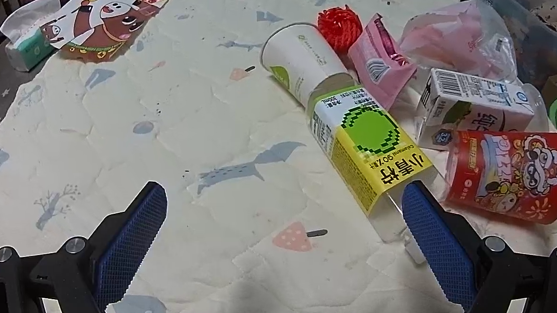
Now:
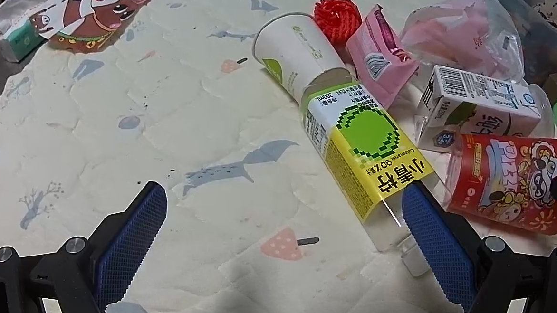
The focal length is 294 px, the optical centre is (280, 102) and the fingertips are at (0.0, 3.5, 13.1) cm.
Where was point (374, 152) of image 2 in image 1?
[377, 148]
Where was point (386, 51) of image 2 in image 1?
[386, 56]
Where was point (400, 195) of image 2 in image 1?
[401, 191]
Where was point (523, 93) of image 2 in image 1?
[517, 91]
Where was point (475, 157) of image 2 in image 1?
[471, 151]
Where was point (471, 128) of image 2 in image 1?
[467, 126]
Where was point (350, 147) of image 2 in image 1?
[354, 144]
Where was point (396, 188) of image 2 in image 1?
[398, 180]
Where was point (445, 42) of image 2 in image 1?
[442, 47]
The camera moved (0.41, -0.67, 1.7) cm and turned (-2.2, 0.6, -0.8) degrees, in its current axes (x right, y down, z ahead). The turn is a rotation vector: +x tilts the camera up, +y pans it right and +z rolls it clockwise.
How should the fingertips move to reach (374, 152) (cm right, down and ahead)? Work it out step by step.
In image 1: (377, 148)
Lens distortion: small
With the camera's turn undone = (377, 148) rotated by (2.2, -0.6, 0.8) degrees = (373, 138)
Parallax in y = 138 − 152 = -14 px
Pixels from centre = 138 − 102 = 36 px
Depth = (focal length × move down − pixels from centre × move ahead) ÷ parallax = (294 × (-0.67) − 36 × 1.7) ÷ (-14) = (-196.98 − 61.2) ÷ (-14) = -258.18 ÷ (-14) = 18.4 cm
Right of the camera ≈ 6.2 cm
Down from the camera ≈ 3.3 cm
Offset = (right, down, depth) − fingertips = (6.2, 3.3, 18.4) − (0.0, 3.5, 13.1) = (6.2, -0.2, 5.3) cm
Between the fingers? no
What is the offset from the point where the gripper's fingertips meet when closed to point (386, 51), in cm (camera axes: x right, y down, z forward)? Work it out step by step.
In image 1: (386, 56)
Lens distortion: small
With the camera's turn undone = (386, 56) rotated by (2.2, -0.6, 0.8) degrees = (384, 46)
Parallax in y = 46 − 51 = -5 px, too small to triangulate
Depth ≈ 25.9 cm
Right of the camera ≈ 9.9 cm
Down from the camera ≈ -4.8 cm
Offset = (right, down, depth) − fingertips = (9.9, -4.8, 25.9) − (0.0, 3.5, 13.1) = (9.9, -8.3, 12.8) cm
Between the fingers? no
